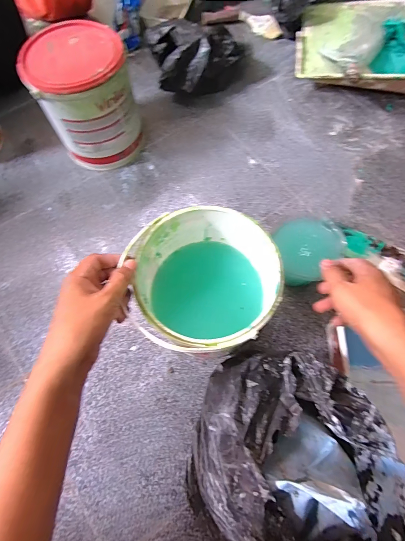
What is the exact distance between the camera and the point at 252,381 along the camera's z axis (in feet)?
1.302

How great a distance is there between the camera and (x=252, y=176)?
2.134 feet

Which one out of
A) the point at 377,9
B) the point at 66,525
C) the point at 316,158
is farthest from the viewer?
the point at 377,9

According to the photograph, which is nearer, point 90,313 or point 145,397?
point 90,313

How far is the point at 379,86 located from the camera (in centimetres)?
68.6

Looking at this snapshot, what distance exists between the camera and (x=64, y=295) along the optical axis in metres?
0.312

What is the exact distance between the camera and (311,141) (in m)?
0.682

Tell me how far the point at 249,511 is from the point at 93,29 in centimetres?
74.9

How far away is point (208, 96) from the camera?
0.746m

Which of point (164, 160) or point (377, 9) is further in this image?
point (377, 9)

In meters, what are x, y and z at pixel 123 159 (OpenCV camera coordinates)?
(-0.175, -0.247, 0.675)

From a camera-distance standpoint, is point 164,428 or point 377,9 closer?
point 164,428

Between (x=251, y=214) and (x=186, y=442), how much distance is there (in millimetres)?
425

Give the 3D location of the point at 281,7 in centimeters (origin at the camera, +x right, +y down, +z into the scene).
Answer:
(19.2, -64.1, 74.1)

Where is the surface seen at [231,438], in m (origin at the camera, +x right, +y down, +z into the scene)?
(0.035, 0.203, 0.366)

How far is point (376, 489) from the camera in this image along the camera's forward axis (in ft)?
1.229

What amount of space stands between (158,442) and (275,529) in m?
0.223

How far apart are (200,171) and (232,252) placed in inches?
10.40

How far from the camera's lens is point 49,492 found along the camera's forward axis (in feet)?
0.892

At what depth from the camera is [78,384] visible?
0.302 m

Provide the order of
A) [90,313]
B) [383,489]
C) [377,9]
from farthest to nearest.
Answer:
[377,9] → [383,489] → [90,313]

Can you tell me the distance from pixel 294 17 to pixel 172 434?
0.959 m

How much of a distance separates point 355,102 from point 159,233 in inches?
24.44
